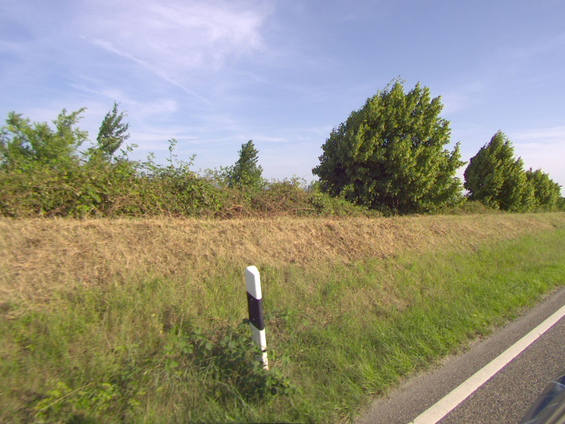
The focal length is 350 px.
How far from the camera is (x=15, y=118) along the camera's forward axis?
14.4 meters

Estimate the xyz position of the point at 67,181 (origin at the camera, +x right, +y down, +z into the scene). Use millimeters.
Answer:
(-3546, -486, 5772)

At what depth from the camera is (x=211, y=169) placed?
779cm

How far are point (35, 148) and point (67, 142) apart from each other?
4.66ft

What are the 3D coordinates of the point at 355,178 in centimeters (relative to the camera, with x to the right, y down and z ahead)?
(263, -116, 1262)

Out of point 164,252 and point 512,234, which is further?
point 512,234

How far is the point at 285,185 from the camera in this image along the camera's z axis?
908 centimetres

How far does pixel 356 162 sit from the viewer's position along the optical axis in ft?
43.9

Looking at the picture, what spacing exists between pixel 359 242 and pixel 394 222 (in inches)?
78.0

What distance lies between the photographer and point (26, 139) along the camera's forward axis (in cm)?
1505

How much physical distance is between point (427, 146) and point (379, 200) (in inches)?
99.2

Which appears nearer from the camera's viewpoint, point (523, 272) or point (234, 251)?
point (234, 251)

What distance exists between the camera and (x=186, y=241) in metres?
4.32

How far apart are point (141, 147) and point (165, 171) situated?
4.16 feet

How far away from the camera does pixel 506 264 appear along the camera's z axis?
8.22 meters

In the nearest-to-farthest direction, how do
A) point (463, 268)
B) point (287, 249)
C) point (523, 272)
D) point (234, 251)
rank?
point (234, 251)
point (287, 249)
point (463, 268)
point (523, 272)

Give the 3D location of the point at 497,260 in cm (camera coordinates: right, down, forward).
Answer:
(495, 107, 810)

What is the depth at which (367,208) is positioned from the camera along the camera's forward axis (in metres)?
12.5

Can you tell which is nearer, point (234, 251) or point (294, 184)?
point (234, 251)

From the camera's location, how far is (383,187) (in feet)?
40.2

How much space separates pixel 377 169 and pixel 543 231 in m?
6.50

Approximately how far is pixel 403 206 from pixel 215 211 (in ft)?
27.3

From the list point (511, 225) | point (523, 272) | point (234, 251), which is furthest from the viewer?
point (511, 225)
